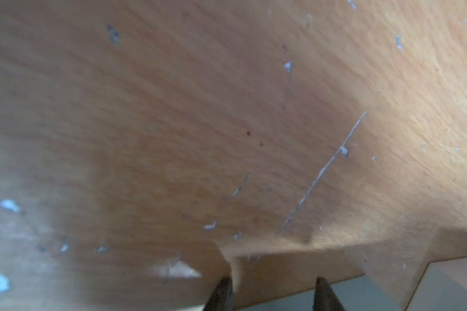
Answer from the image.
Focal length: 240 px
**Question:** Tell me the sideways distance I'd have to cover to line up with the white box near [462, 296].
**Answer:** 14.1 centimeters right

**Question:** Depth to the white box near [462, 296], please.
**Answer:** ~16.7 centimeters

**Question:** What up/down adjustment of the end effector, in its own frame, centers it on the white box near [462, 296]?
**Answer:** 7.3 centimeters down

